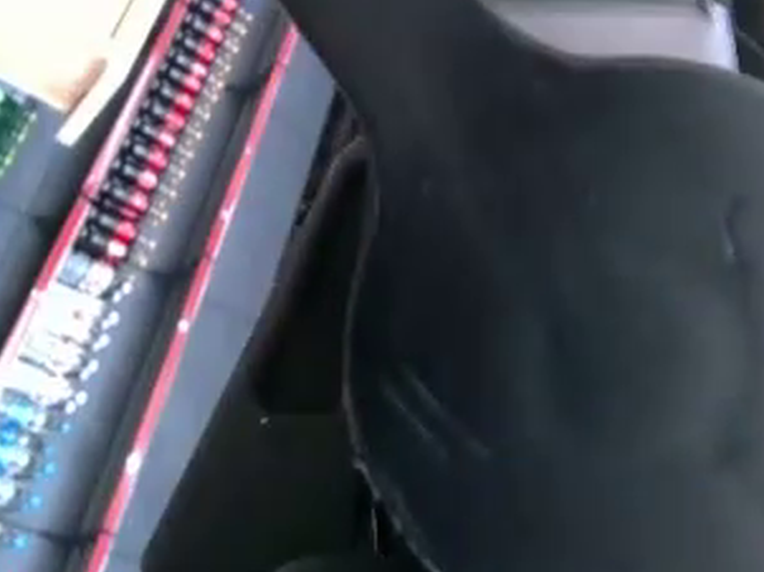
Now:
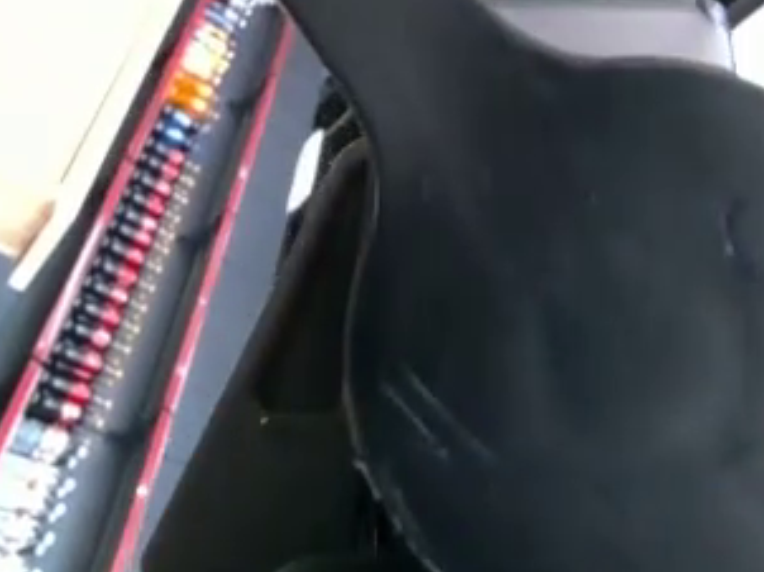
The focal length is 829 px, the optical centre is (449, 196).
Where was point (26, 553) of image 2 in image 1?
[71, 376]
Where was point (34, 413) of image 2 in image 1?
[82, 247]
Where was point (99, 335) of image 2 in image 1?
[146, 177]
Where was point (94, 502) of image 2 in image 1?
[137, 335]
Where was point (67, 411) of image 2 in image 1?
[112, 248]
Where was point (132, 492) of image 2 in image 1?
[173, 327]
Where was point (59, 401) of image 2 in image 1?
[106, 237]
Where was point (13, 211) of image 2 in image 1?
[63, 66]
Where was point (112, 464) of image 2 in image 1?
[154, 301]
